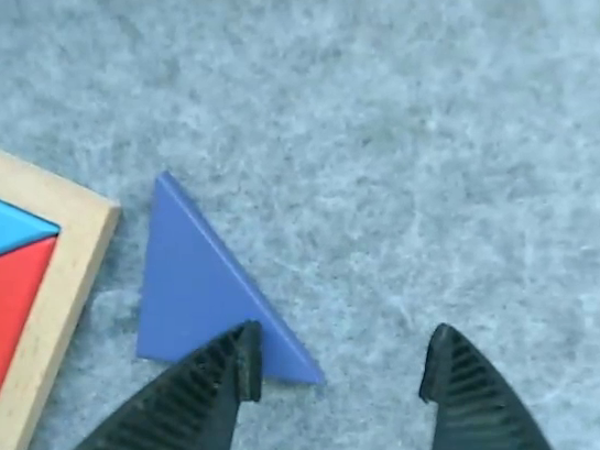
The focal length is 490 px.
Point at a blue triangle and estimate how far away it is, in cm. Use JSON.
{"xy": [187, 276], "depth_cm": 12.6}
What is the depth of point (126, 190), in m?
0.129
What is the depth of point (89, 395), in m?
0.136
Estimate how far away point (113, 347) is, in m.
0.134
